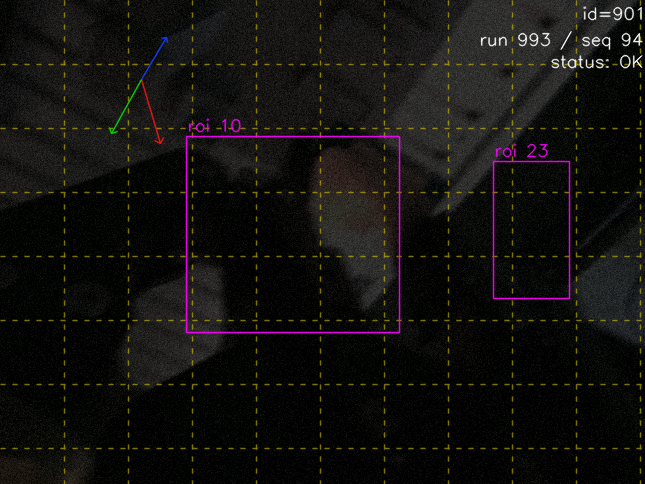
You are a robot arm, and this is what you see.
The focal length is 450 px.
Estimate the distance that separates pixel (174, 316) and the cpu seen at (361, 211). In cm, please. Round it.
38 cm
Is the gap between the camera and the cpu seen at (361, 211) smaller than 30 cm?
yes
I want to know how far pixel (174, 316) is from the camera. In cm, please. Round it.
48 cm
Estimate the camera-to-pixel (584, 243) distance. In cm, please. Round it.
113 cm
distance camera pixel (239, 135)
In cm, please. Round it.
35 cm
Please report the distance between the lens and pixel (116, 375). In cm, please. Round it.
7 cm
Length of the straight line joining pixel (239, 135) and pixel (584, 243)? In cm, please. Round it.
108 cm
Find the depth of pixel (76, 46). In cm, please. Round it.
33 cm
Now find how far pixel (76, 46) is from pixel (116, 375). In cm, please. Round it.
34 cm
